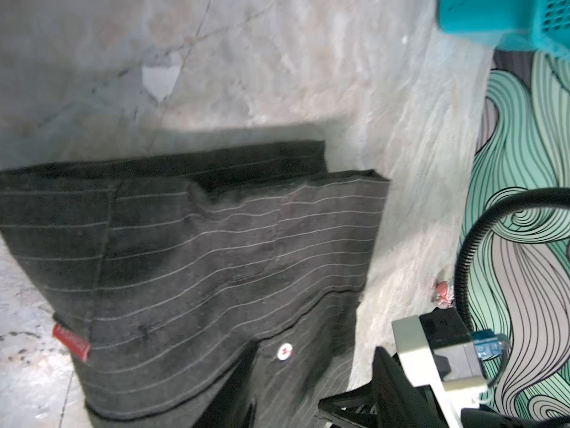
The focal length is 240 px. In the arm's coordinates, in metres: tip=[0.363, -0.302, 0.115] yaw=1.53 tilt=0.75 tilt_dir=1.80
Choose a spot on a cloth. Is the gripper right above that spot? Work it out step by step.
Cloth: pixel (202, 259)
Going straight down, the gripper lands at: (232, 279)
Gap right in the image ≈ -0.018 m
Gap up in the image ≈ 0.020 m
Image right, in the arm's axes = (cos(yaw), sin(yaw)) = (cos(1.53), sin(1.53)) = (0.041, 0.999)
Image up, in the arm's axes = (-sin(yaw), cos(yaw)) = (-0.999, 0.041)
Move = gap right * image right + gap up * image up = -0.018 * (0.041, 0.999) + 0.020 * (-0.999, 0.041) = (-0.021, -0.017) m
Target = tip + move = (0.363, -0.302) + (-0.021, -0.017) = (0.342, -0.319) m
Length of the move = sqrt((-0.021)^2 + (-0.017)^2) = 0.027 m
Lined up (within 0.02 m)? 0.027 >= 0.02, so no
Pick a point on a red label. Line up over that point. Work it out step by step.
Red label: pixel (71, 343)
Going straight down, the gripper lands at: (232, 279)
Gap right in the image ≈ -0.071 m
Gap up in the image ≈ -0.002 m
Image right, in the arm's axes = (cos(yaw), sin(yaw)) = (cos(1.53), sin(1.53)) = (0.041, 0.999)
Image up, in the arm's axes = (-sin(yaw), cos(yaw)) = (-0.999, 0.041)
Move = gap right * image right + gap up * image up = -0.071 * (0.041, 0.999) + (-0.002) * (-0.999, 0.041) = (-0.001, -0.071) m
Target = tip + move = (0.363, -0.302) + (-0.001, -0.071) = (0.362, -0.373) m
Length of the move = sqrt((-0.001)^2 + (-0.071)^2) = 0.071 m
Lined up before the move (within 0.02 m)? 0.071 >= 0.02, so no
